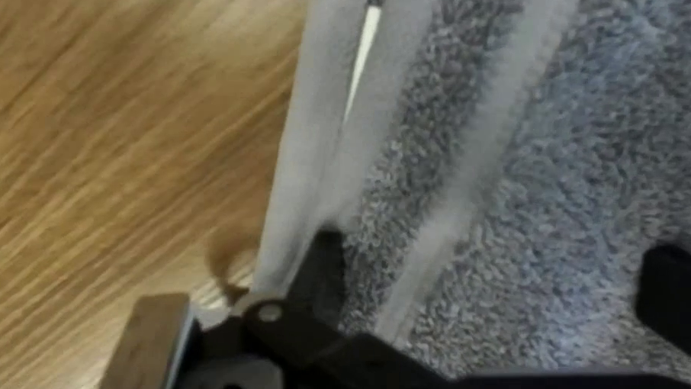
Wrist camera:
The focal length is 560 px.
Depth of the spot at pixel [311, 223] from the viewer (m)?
That's 0.160 meters.

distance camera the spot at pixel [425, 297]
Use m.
Approximately 0.160 meters.

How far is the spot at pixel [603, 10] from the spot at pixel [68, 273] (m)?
Straight line: 0.180 meters.

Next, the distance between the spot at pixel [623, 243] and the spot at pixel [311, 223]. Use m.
The distance is about 0.086 meters.

